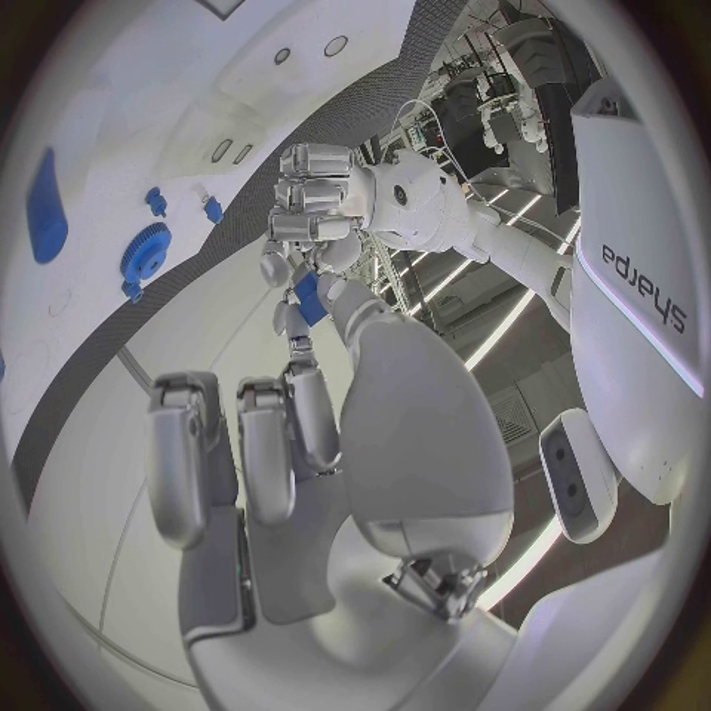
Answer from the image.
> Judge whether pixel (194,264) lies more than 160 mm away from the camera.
yes
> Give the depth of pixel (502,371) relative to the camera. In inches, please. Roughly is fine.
It's about 88 in away.
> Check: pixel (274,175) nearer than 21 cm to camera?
no
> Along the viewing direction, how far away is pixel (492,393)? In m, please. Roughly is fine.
Approximately 2.30 m.
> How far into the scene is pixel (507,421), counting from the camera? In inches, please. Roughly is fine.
Its depth is about 82 in.
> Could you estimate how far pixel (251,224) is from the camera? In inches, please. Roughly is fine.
17 in, roughly.
